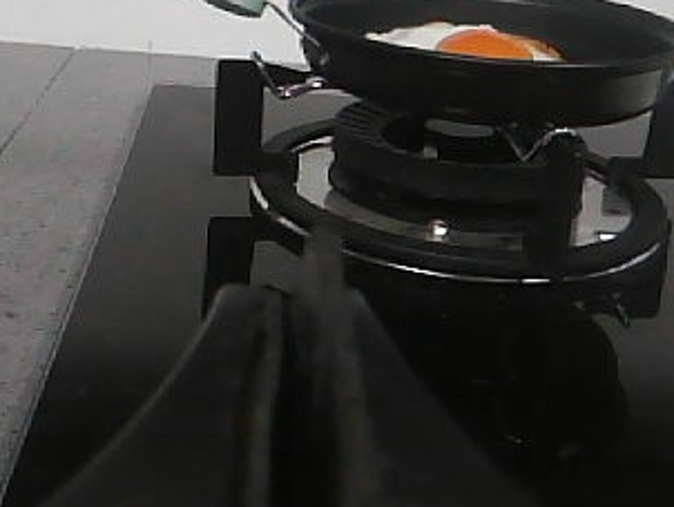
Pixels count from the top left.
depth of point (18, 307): 37.2 centimeters.
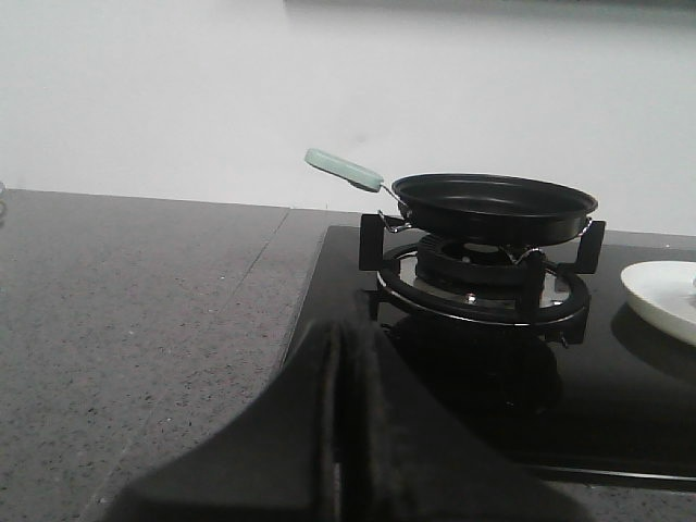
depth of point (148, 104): 71.5 centimeters.
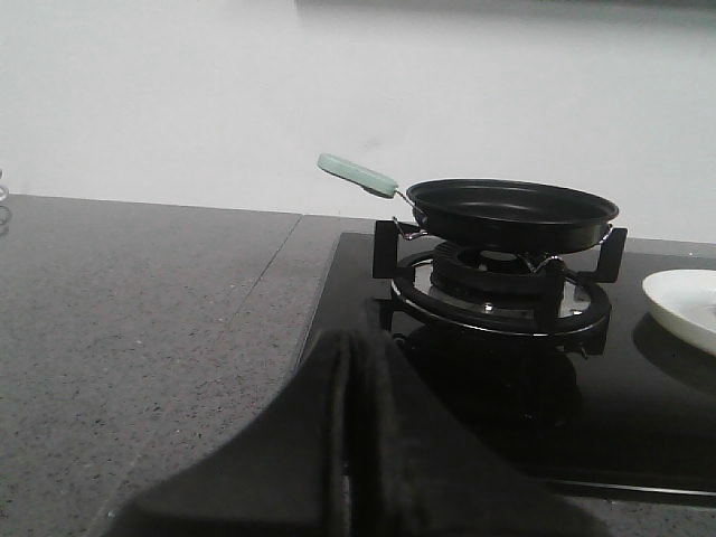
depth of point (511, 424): 29.3 centimeters.
